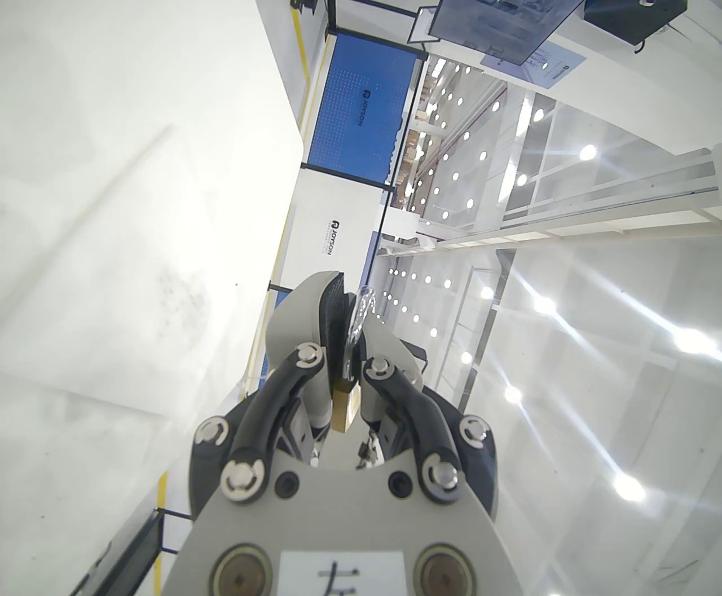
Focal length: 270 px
Please report the distance between the lens and the spot at 533,152. In feet, please. Roughly is fine. Format: JSON
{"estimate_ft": 18}

Estimate the distance that separates the spot at 373,217 and the spot at 190,128. In feet, please. Roughly is fine. Format: JSON
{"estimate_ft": 10}

What is the distance between the camera and the spot at 618,302 (feet)? Roughly is fine. Format: JSON
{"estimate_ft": 14}

How much distance lies between the spot at 359,27 and the spot at 127,301, point to point (feet)? Roughly is fine. Format: JSON
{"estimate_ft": 12}

Compute the norm of the vector from the spot at 474,199 to the spot at 533,152. In feet, please. Roughly is fine. Format: JSON
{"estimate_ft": 5}

the camera and the spot at 190,128 more than 2 ft apart? Format: JSON
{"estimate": false}

Which of the spot at 474,199 and the spot at 359,27 is at the greater distance from the camera? Format: JSON
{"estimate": "spot at 474,199"}

